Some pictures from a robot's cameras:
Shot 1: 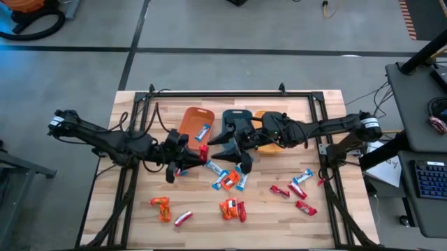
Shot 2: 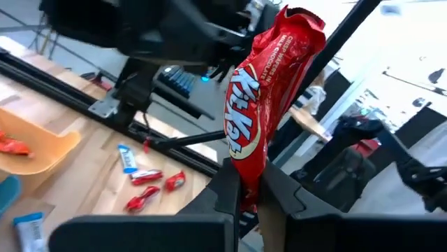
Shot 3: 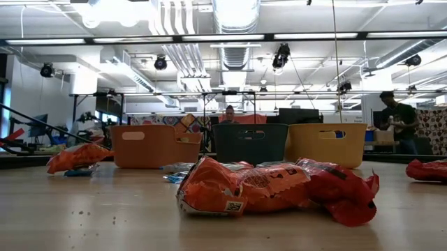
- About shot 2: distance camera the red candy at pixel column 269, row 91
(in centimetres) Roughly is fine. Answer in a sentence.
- In camera coordinates, the red candy at pixel column 269, row 91 has a depth of 8 cm.
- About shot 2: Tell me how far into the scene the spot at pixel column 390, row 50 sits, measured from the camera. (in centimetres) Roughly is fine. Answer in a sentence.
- In camera coordinates, the spot at pixel column 390, row 50 has a depth of 330 cm.
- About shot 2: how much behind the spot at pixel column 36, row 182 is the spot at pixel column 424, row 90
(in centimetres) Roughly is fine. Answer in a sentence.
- Behind the spot at pixel column 36, row 182, at a greater camera distance, sits the spot at pixel column 424, row 90, by 267 cm.
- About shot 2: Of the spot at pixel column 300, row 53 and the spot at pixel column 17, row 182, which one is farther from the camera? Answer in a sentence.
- Checking the spot at pixel column 17, row 182 against the spot at pixel column 300, row 53, the farther from the camera turns out to be the spot at pixel column 17, row 182.
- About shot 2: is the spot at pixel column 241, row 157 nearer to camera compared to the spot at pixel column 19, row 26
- yes
